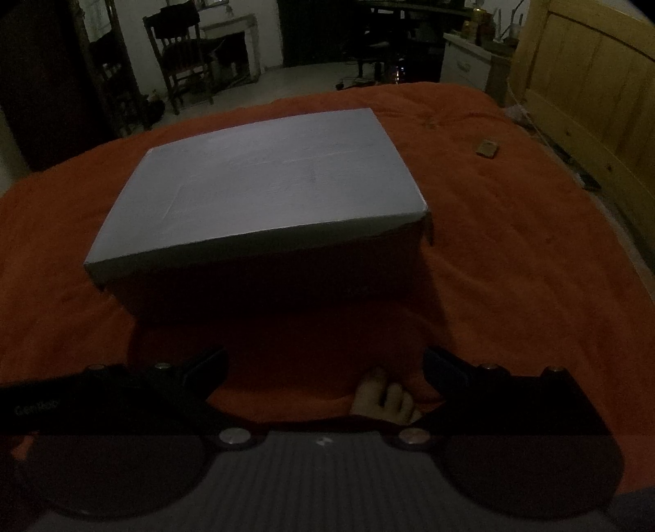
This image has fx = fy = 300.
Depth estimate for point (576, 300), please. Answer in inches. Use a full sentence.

Looking through the camera, point (576, 300) is about 8.9 in away.

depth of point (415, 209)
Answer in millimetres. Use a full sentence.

The camera sees point (415, 209) at a depth of 179 mm.

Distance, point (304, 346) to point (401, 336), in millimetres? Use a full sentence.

The Euclidean distance from point (304, 346) to point (401, 336) measures 73 mm.

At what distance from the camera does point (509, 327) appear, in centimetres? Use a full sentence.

Point (509, 327) has a depth from the camera of 21.9 cm.

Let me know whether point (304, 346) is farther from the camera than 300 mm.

no

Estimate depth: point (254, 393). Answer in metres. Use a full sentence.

Relative to the camera, point (254, 393) sits at a depth of 0.201 m.

